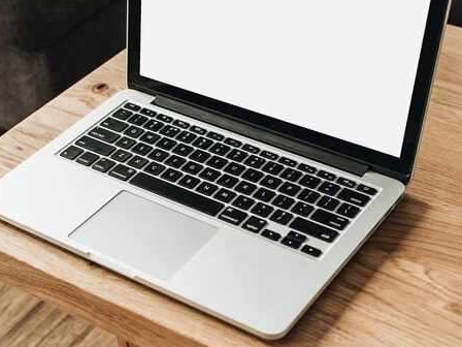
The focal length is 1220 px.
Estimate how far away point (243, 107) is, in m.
1.040
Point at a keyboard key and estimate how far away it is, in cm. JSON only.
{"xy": [177, 193], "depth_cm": 98.7}
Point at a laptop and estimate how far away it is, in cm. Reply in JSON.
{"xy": [251, 96], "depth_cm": 103.4}
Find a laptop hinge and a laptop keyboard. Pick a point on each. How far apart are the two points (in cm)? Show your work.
Laptop hinge: at (263, 135), depth ≈ 103.2 cm
Laptop keyboard: at (223, 177), depth ≈ 99.6 cm
Difference in the image plane ≈ 4.8 cm
Depth difference = 103.2 - 99.6 = 3.6 cm
Total distance = √(difference in the image plane² + depth difference²) = √(4.8² + 3.6²) = 6.0 cm
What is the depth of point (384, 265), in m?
0.942
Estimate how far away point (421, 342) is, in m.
0.882
